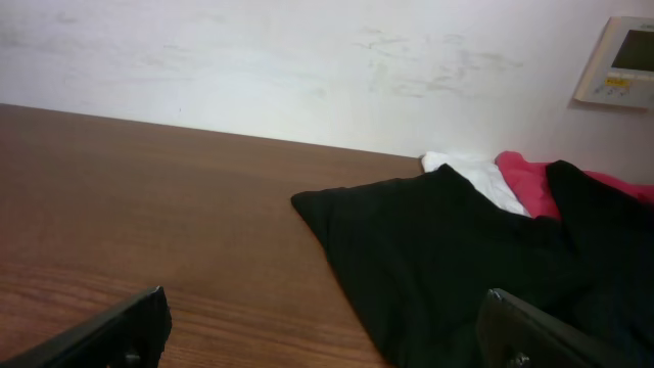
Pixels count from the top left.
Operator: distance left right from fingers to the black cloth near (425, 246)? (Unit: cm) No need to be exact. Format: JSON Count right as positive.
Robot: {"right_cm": 12}
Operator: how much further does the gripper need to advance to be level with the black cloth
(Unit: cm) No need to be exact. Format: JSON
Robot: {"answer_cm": 25}
